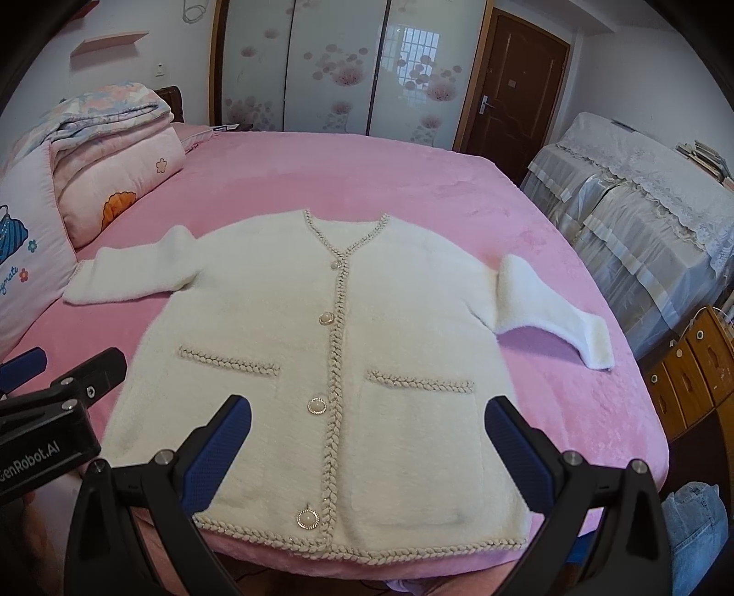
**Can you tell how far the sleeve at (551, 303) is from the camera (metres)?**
Its depth is about 0.467 m.

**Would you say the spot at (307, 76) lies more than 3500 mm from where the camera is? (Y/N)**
N

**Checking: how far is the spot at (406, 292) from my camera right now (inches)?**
Around 18.6 in.

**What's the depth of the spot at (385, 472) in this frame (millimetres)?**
I'd say 271 mm.

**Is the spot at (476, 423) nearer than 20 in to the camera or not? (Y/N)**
Y

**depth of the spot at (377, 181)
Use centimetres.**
83.7 cm.

